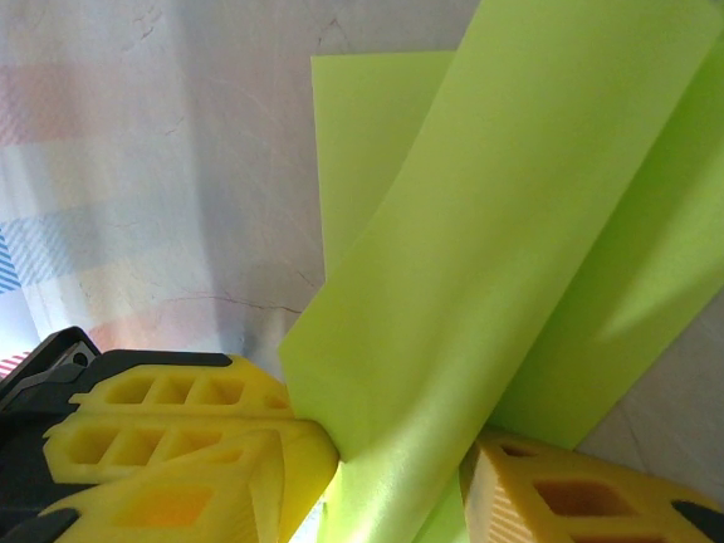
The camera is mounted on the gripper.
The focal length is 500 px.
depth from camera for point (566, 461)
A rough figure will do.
around 74 mm

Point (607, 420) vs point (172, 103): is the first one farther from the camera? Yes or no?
no

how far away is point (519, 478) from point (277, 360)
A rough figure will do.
around 87 mm

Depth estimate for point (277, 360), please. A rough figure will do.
around 143 mm

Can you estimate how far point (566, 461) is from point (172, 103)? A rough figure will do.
around 132 mm

